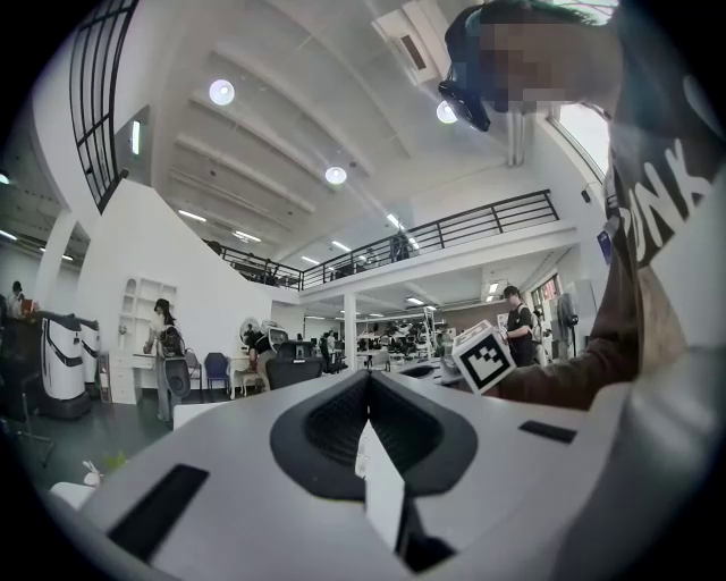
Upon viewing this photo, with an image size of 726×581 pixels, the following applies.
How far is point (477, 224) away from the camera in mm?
3376

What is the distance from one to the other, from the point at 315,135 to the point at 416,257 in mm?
4141

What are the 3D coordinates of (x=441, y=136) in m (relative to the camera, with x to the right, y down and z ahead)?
(2.026, -4.006, 3.380)

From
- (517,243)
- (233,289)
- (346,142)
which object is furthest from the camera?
(346,142)

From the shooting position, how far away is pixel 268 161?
399.0cm

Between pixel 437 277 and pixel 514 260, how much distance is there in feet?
5.549

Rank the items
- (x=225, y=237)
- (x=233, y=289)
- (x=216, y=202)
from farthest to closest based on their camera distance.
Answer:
(x=225, y=237)
(x=216, y=202)
(x=233, y=289)

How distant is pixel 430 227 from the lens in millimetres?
4231

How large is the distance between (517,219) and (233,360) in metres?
6.469

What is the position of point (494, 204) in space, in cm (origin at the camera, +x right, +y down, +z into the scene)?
(289.5, -189.2, 307.0)

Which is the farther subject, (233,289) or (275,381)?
(233,289)

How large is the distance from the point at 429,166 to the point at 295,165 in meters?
3.941

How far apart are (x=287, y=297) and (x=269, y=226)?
3462 mm

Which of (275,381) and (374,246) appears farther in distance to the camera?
(374,246)

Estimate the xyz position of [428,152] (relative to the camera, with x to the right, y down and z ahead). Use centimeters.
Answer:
(176.1, -378.7, 384.3)

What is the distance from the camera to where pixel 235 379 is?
2551mm

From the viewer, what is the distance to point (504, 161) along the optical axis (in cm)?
342.2

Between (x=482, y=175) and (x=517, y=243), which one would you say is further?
(x=482, y=175)

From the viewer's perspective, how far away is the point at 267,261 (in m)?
5.287

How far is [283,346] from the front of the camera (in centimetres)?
132.5

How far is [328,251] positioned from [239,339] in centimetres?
512.6

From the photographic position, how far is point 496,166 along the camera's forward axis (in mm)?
3661

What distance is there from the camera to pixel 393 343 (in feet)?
12.383
